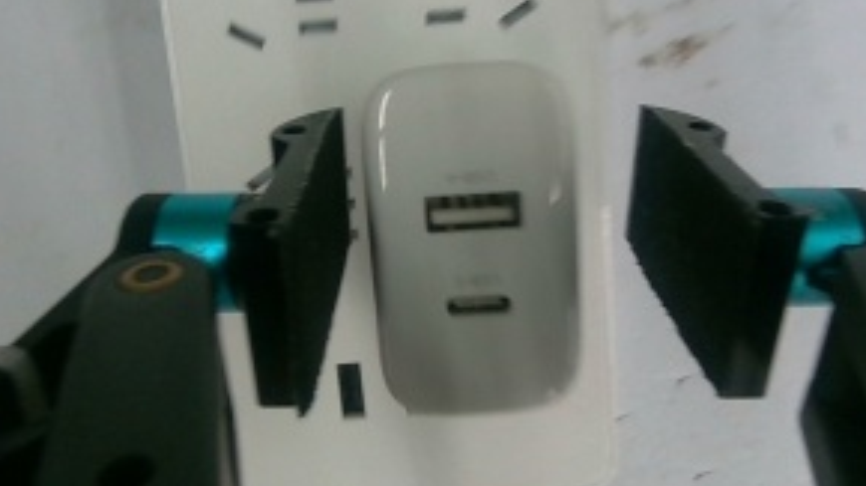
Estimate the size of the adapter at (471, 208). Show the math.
Real size ≈ 6.5 cm
Endpoints: (464, 64), (483, 409)
Apparent size = sqrt((483 - 464)^2 + (409 - 64)^2) = 346 px
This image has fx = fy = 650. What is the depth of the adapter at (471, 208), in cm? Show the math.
Depth = focal length * real size / apparent size = 650 * 6.5 / 346 = 12.2 cm
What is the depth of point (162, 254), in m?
0.079
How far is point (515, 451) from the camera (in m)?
0.140
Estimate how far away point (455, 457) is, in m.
0.140
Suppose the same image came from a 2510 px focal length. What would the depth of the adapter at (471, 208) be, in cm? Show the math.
Depth = focal length * real size / apparent size = 2510 * 6.5 / 346 = 47.2 cm
